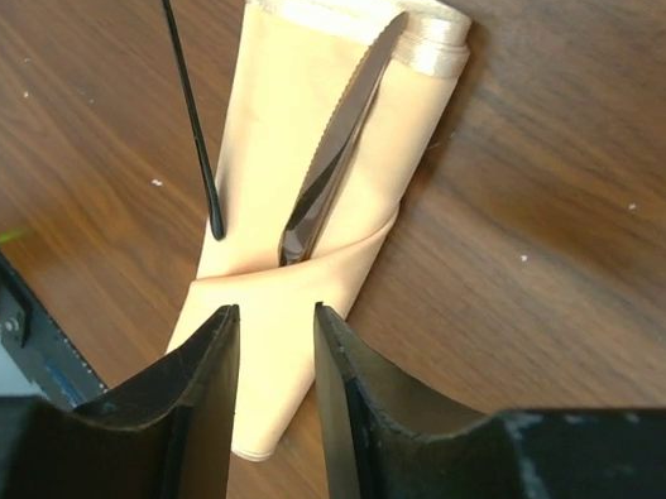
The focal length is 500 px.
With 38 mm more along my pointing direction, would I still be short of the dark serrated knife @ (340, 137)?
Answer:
Yep
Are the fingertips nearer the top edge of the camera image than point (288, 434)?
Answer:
Yep
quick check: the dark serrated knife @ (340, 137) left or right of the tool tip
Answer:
Right
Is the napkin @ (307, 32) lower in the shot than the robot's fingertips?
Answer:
Nope
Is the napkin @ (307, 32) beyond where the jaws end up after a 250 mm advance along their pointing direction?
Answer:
Nope
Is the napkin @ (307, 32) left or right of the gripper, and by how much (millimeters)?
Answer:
12 mm right
